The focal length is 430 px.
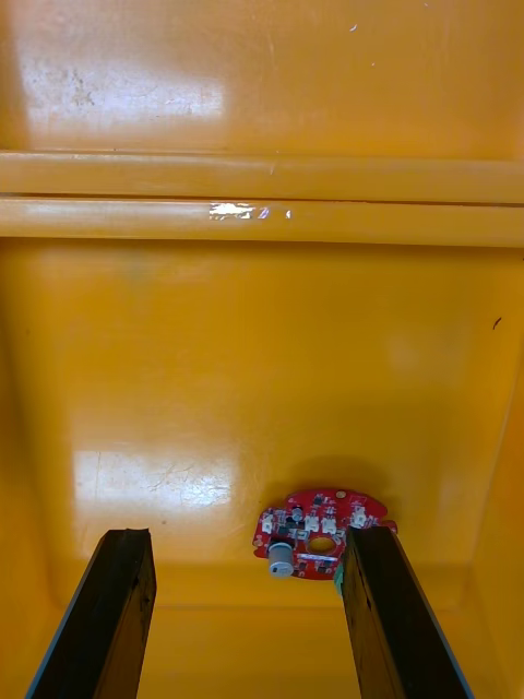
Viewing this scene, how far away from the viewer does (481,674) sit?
278mm

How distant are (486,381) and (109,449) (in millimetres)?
236

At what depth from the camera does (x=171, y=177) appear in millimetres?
160

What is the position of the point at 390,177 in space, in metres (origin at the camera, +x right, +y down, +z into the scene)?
(0.052, -0.060, 0.159)

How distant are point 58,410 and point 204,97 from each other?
19.6cm

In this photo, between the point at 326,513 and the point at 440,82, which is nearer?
the point at 440,82

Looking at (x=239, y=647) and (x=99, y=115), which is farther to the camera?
(x=239, y=647)

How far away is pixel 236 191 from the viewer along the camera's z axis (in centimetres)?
16.1

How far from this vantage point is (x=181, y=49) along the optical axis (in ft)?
0.663

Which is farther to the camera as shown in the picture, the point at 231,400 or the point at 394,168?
the point at 231,400

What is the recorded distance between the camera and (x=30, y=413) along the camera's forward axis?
0.864 feet

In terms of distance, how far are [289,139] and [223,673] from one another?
1.081 feet

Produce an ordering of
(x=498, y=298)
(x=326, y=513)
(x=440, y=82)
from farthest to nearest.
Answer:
(x=326, y=513) > (x=498, y=298) > (x=440, y=82)

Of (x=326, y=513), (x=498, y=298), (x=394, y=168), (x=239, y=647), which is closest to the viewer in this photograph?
(x=394, y=168)

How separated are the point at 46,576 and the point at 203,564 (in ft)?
0.365

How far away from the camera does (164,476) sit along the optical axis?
278mm

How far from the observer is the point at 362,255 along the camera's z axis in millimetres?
232

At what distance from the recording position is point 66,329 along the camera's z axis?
0.807 ft

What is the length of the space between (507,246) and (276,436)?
0.163 metres

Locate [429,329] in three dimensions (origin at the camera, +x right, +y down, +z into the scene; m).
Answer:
(0.102, -0.006, 0.245)

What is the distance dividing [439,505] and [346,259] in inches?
7.04

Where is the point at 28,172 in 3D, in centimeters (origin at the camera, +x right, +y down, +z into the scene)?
(-8.3, -6.2, 15.9)

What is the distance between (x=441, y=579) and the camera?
306 millimetres
